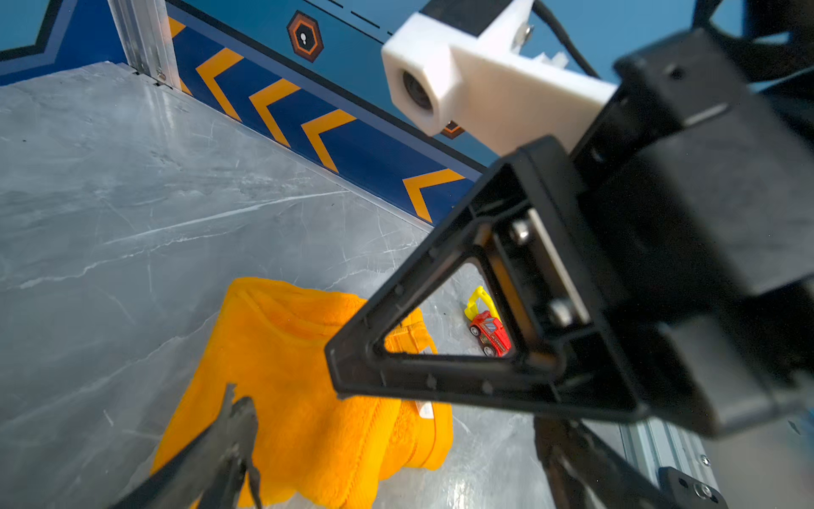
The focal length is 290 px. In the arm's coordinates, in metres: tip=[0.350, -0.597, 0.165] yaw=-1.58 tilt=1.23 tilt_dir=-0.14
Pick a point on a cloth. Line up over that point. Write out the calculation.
Cloth: at (329, 446)
Going straight down, the gripper lands at: (399, 411)
Offset right in the image ≈ -0.010 m
Offset up in the image ≈ 0.002 m
Image right, in the arm's axes = (cos(yaw), sin(yaw)) = (cos(-1.58), sin(-1.58)) = (-0.009, -1.000)
Image up, in the arm's axes = (-sin(yaw), cos(yaw)) = (1.000, -0.009)
Move = offset right × image right + offset up × image up = -0.010 × (-0.009, -1.000) + 0.002 × (1.000, -0.009) = (0.002, 0.010) m
New position = tip + move = (0.350, -0.597) + (0.002, 0.010) = (0.352, -0.587) m
Distance to move = √(0.002² + 0.010²) = 0.010 m
Already lined up (within 0.02 m)? 0.010 < 0.02, so yes
